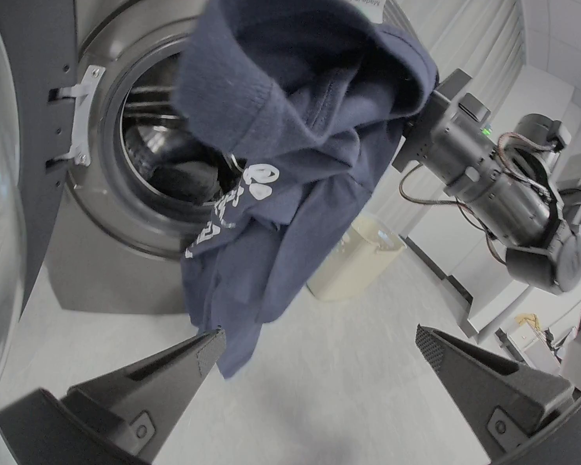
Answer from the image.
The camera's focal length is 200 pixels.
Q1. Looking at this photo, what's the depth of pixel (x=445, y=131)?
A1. 12.1 centimeters

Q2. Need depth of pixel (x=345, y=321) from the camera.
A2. 80.0 centimeters

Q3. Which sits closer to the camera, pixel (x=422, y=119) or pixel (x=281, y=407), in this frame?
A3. pixel (x=422, y=119)

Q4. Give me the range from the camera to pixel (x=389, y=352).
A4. 74.3 centimeters

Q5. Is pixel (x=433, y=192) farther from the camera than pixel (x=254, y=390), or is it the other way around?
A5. pixel (x=433, y=192)

